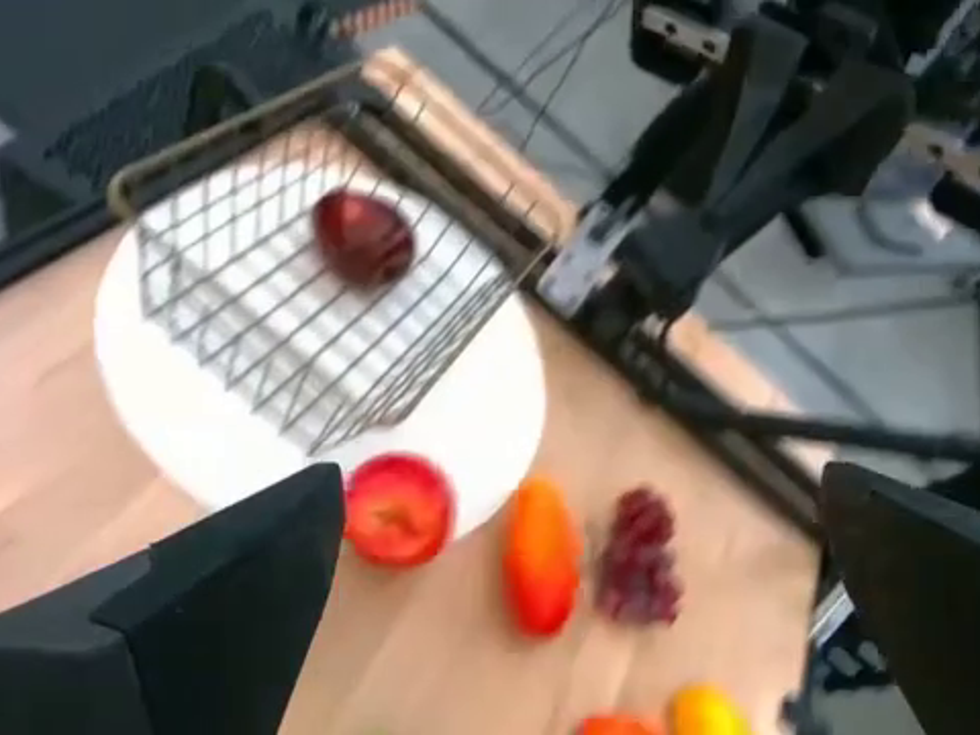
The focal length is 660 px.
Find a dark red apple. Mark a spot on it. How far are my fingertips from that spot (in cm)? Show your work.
Where the fingertips would meet: at (585, 489), depth ≈ 11.0 cm
Dark red apple: at (362, 227), depth ≈ 52.0 cm
Forward = object depth − fingertip depth = 52.0 − 11.0 = 41.0 cm
Right of the fingertips ≈ -13.7 cm
Down from the fingertips ≈ -13.4 cm
Total distance = √(forward² + right² + down²) = √(41.0² + (-13.7)² + (-13.4)²) = 45.3 cm
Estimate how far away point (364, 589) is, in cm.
46.7
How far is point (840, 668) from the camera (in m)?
0.841
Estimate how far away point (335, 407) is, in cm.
51.7
